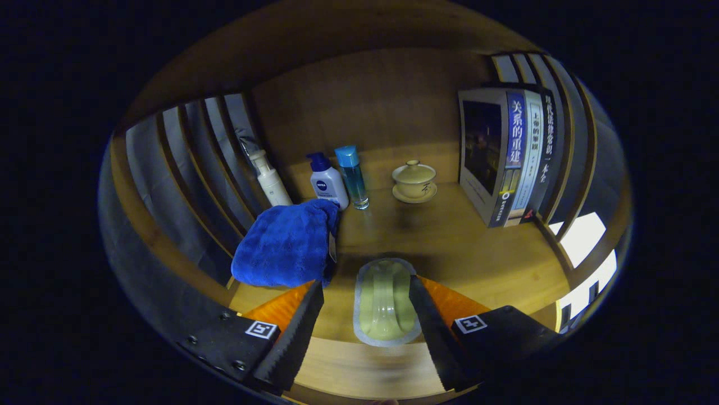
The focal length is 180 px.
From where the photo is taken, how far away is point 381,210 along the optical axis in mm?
343

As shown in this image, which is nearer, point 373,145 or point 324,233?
point 324,233

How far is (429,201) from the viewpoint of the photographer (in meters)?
0.33

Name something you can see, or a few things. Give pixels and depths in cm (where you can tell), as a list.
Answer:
- blue-capped clear bottle [354,177]
- wooden countertop [478,247]: 21.2 cm
- saucer [414,200]: 33.5 cm
- blue pump [327,183]: 34.6 cm
- crumpled blue towel [286,245]: 22.8 cm
- white pump bottle [269,180]: 34.9 cm

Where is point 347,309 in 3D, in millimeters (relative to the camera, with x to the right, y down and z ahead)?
(-20, 145, 181)

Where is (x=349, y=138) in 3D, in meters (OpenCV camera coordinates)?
(-0.033, -0.161, 0.362)

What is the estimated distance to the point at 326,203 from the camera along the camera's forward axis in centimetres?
30.5

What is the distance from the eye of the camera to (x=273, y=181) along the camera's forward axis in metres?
0.35

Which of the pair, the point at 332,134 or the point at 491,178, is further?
the point at 332,134

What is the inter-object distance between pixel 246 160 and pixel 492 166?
0.46 metres

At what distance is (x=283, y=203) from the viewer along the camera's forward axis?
380 mm

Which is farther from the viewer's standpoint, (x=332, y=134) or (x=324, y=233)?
(x=332, y=134)

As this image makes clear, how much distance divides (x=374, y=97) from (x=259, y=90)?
28.7 centimetres

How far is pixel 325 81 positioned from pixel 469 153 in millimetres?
326

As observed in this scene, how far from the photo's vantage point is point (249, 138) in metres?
0.33

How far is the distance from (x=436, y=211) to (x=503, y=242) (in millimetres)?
138

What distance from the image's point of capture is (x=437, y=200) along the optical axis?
33.0cm

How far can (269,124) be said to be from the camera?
1.164 ft
